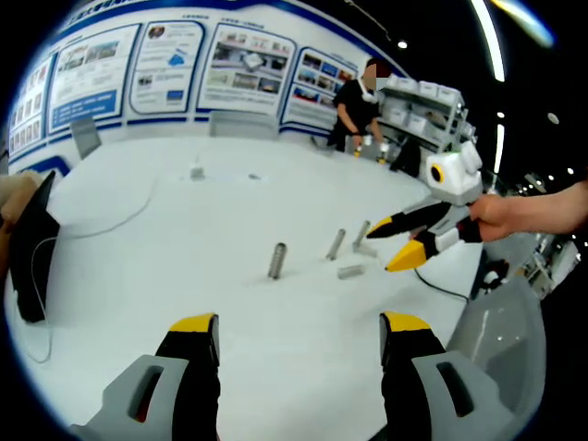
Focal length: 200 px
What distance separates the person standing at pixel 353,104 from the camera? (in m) around 1.307 m
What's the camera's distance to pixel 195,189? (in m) around 0.414 m
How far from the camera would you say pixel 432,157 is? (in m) around 0.203 m
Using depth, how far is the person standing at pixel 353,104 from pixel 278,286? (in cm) around 153.5 cm
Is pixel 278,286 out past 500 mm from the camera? no
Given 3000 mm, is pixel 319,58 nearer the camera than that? yes
